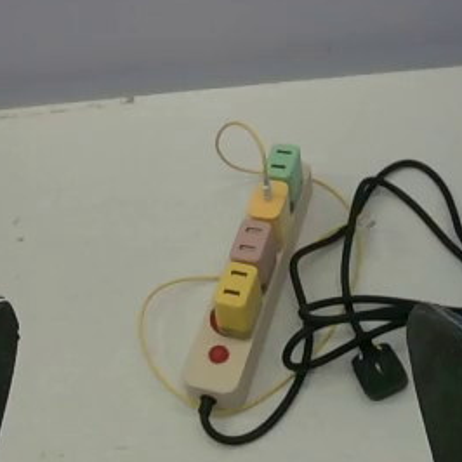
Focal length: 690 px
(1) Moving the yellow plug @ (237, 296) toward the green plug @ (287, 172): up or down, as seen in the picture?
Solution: up
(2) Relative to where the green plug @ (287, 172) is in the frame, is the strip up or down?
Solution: down
